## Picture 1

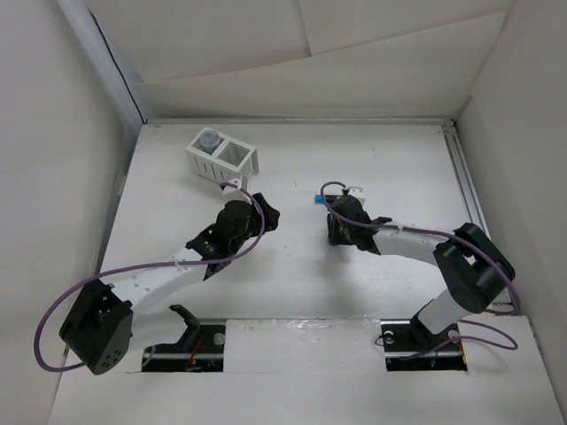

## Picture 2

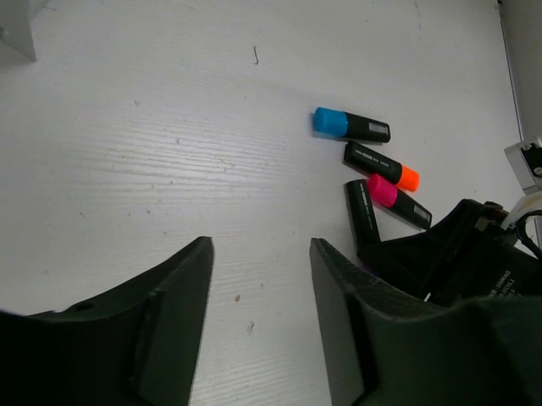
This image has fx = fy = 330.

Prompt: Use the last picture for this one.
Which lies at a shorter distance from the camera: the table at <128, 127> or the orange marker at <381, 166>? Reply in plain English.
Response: Weighing the table at <128, 127> against the orange marker at <381, 166> for camera distance, the nearer is the table.

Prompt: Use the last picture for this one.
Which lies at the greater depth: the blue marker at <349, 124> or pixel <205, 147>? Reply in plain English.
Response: Of the blue marker at <349, 124> and pixel <205, 147>, the camera is farther from the blue marker at <349, 124>.

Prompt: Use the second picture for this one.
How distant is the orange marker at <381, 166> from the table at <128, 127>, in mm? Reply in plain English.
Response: The distance separating the table at <128, 127> and the orange marker at <381, 166> is roughly 255 mm.

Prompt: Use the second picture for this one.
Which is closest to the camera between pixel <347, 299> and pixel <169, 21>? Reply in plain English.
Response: Out of pixel <347, 299> and pixel <169, 21>, closest to the camera is pixel <347, 299>.

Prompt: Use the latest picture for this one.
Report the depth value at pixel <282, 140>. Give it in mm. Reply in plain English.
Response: Measured from the camera, pixel <282, 140> is 316 mm away.

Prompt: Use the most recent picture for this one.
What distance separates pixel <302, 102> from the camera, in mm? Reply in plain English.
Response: The distance between the lens and pixel <302, 102> is 336 mm.

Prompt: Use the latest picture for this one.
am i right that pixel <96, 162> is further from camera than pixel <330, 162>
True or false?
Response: False

